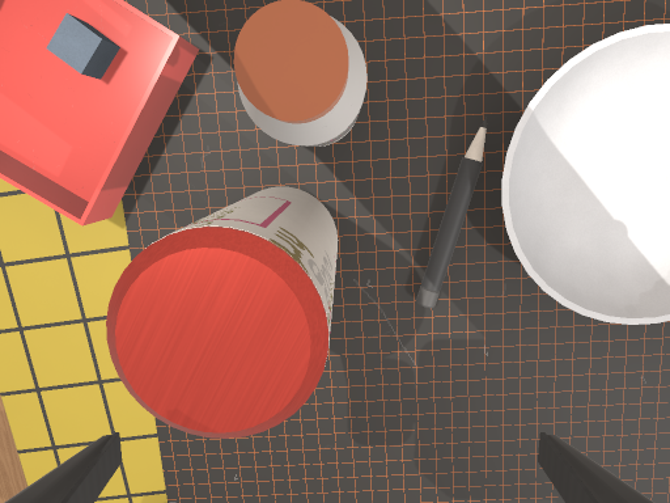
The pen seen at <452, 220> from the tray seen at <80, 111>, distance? approx 181 mm
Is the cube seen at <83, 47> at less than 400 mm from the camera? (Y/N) Y.
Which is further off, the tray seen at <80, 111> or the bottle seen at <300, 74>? I think the tray.
